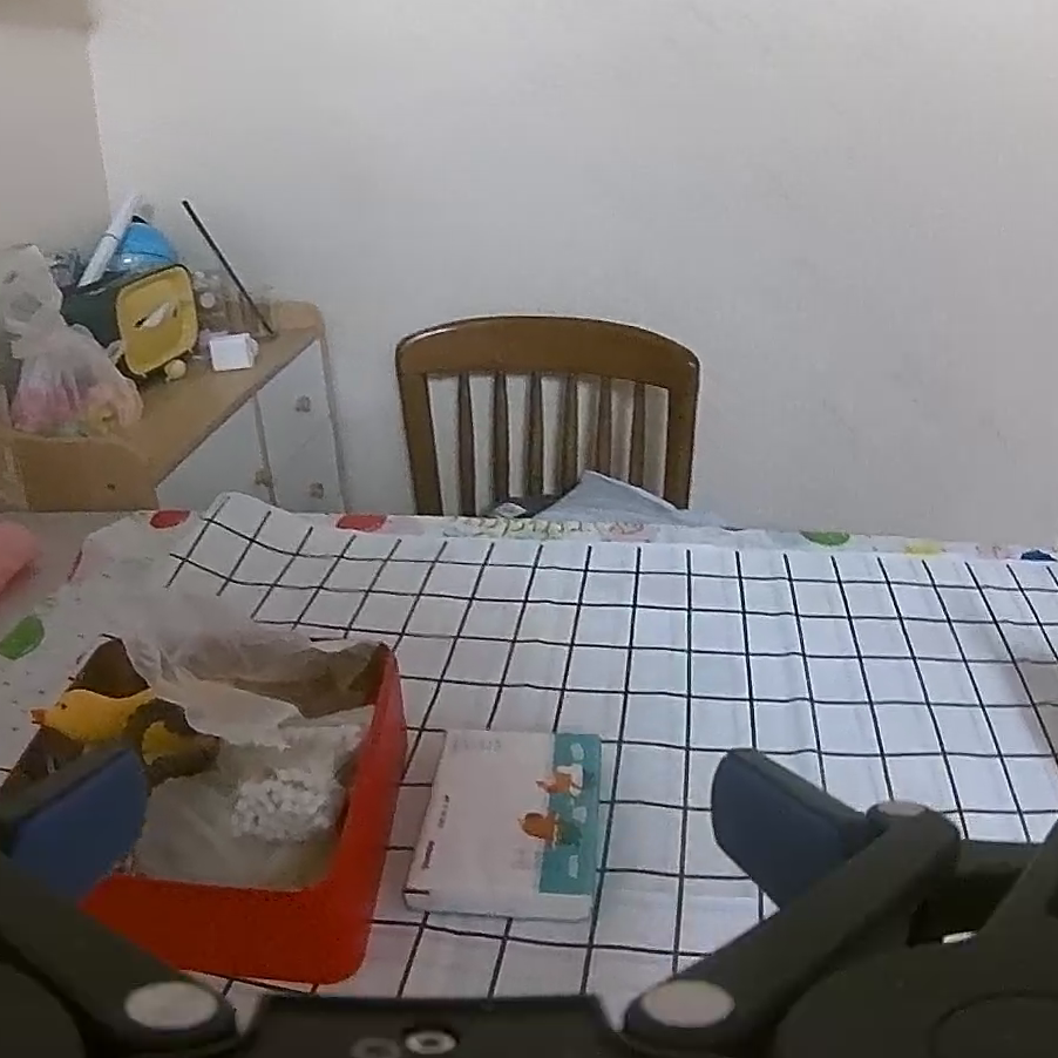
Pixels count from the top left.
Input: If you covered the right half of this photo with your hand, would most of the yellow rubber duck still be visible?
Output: yes
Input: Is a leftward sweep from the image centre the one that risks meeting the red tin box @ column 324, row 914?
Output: yes
